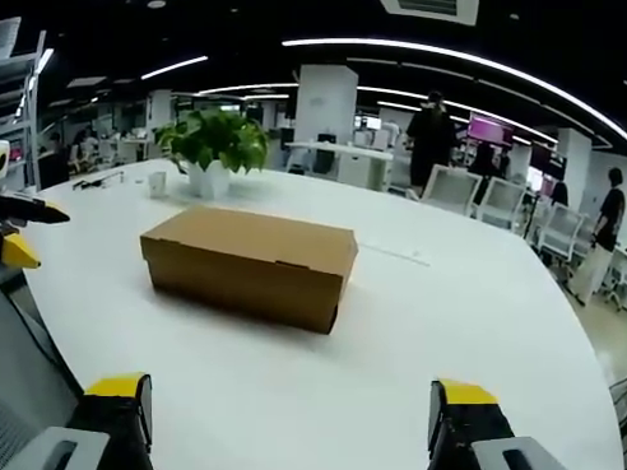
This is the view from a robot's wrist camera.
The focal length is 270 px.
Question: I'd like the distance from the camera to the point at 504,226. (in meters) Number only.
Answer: 2.302

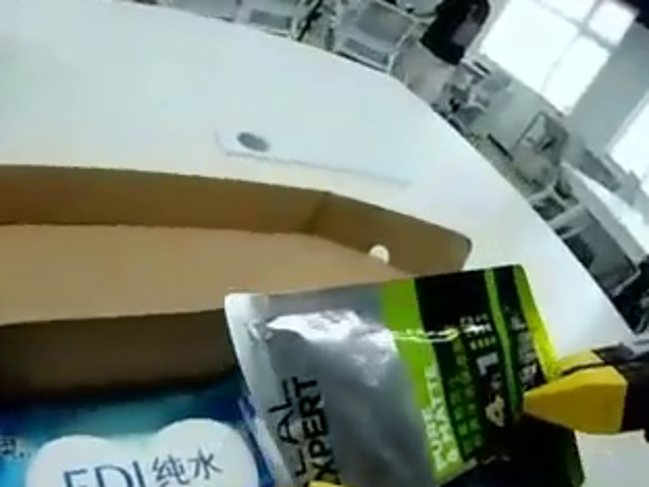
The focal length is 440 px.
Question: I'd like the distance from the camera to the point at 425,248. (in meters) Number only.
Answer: 0.308

